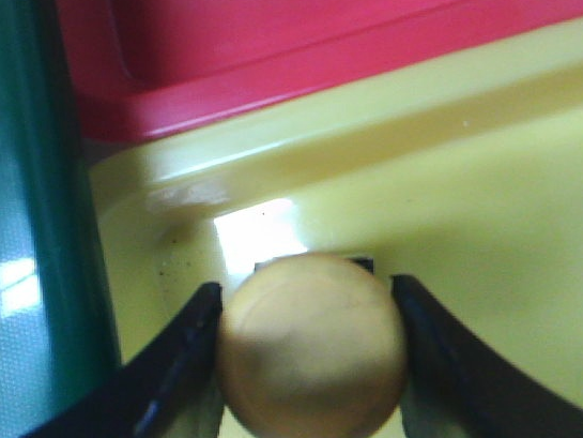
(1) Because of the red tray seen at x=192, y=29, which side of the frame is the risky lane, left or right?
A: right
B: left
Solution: B: left
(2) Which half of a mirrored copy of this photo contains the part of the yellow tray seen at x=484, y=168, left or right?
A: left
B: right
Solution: A: left
